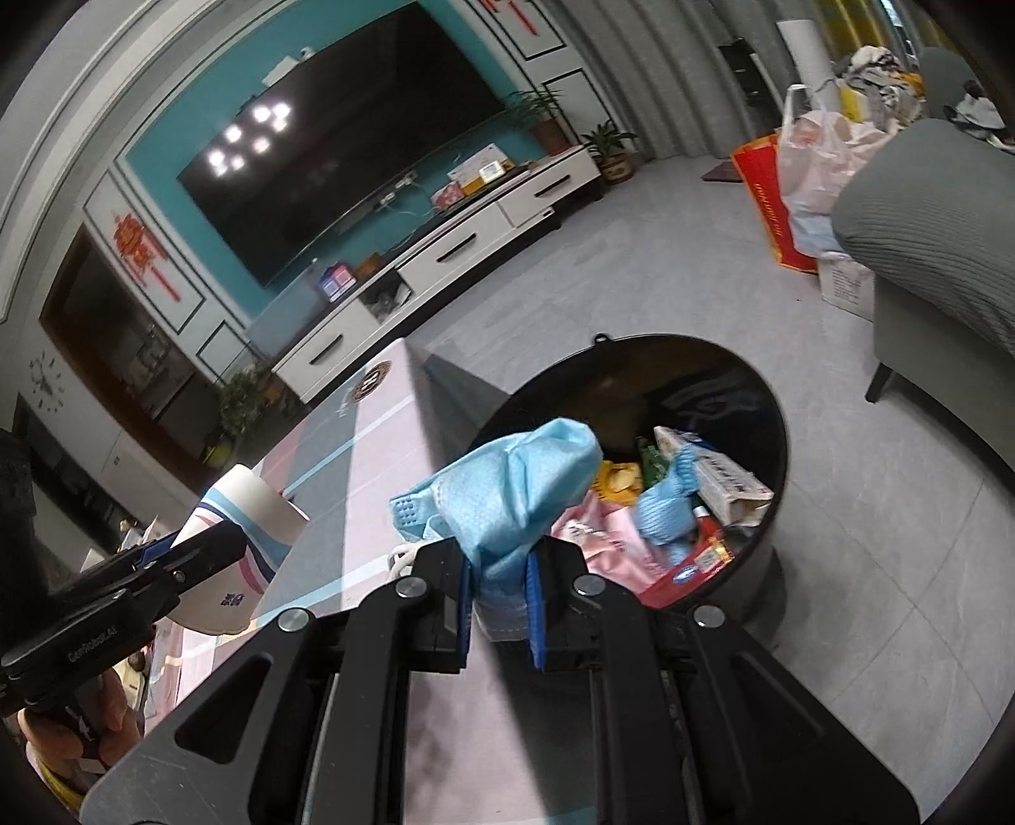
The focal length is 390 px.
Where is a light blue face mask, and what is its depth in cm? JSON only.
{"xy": [502, 497], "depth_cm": 9.6}
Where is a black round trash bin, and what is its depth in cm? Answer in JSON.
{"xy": [625, 388], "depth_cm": 31.6}
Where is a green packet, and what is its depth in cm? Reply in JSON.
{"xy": [653, 462], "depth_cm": 31.0}
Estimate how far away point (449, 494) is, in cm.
10.3
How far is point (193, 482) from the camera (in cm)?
237.4
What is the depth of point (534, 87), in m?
1.713
